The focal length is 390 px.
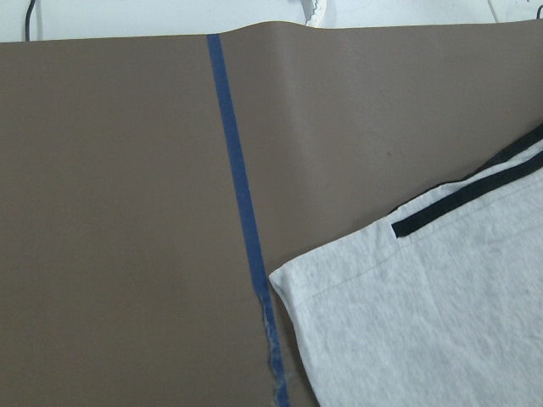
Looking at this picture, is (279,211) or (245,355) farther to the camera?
(279,211)

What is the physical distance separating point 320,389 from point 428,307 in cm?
9.8

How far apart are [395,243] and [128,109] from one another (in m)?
0.213

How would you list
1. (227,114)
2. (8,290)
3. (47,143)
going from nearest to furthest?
(8,290) → (47,143) → (227,114)

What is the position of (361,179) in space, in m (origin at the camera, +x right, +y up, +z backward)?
(0.068, 0.020, -0.299)

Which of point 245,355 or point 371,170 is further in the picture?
point 371,170

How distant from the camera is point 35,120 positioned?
0.260m

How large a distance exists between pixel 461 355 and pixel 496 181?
0.469ft

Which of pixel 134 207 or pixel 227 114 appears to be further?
pixel 227 114

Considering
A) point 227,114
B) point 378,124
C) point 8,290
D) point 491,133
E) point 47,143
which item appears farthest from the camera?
point 491,133

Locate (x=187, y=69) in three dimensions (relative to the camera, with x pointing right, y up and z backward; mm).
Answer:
(-63, 102, -294)

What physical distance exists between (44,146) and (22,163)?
1.7cm

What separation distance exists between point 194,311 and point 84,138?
5.37 inches

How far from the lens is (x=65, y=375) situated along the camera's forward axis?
224mm

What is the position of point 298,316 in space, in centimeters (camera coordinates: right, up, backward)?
(1.7, -7.3, -26.0)

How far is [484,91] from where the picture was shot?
34.9cm

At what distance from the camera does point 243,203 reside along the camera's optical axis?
0.274 metres

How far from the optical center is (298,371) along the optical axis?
9.92 inches

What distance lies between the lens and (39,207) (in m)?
0.246

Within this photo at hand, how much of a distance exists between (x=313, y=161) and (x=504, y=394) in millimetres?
212

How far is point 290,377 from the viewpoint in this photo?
25.0cm

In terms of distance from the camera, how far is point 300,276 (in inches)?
10.50

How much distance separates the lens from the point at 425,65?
0.343 meters
